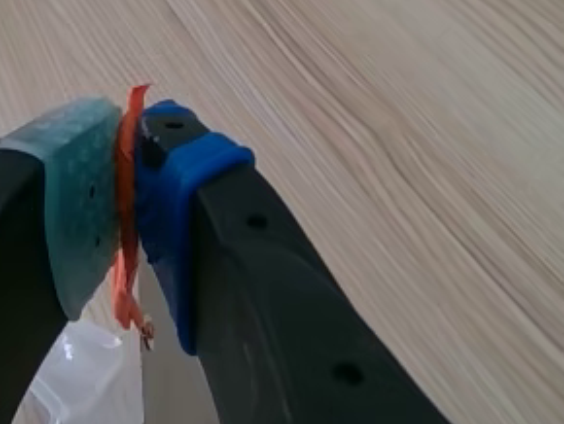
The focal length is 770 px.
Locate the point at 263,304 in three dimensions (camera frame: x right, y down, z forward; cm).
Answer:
(-0.2, 0.9, 7.7)

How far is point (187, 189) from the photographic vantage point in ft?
0.328

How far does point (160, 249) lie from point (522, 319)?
0.223 meters

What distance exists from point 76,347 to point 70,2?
21.4 cm

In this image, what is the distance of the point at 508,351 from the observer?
300 millimetres

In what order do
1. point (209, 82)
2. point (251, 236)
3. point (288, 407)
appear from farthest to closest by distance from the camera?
point (209, 82) > point (251, 236) > point (288, 407)

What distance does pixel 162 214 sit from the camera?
10.9cm

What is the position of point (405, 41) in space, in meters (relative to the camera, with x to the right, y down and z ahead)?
(0.060, -0.083, 0.371)

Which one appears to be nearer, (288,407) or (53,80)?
(288,407)

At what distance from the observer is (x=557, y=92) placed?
1.121 feet

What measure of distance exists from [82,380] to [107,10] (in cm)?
21.4

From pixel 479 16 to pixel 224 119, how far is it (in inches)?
5.22

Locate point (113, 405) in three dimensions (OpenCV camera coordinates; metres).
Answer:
(-0.071, 0.080, 0.324)

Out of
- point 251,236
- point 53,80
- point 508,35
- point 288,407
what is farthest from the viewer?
point 53,80

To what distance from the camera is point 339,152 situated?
353 millimetres

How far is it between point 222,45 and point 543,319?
0.204 meters

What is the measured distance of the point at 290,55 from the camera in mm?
384

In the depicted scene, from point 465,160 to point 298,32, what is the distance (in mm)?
112

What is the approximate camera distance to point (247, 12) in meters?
0.404

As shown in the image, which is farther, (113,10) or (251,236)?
(113,10)

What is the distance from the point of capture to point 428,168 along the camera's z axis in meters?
0.340

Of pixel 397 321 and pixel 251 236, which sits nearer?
pixel 251 236

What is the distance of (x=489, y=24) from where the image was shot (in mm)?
366
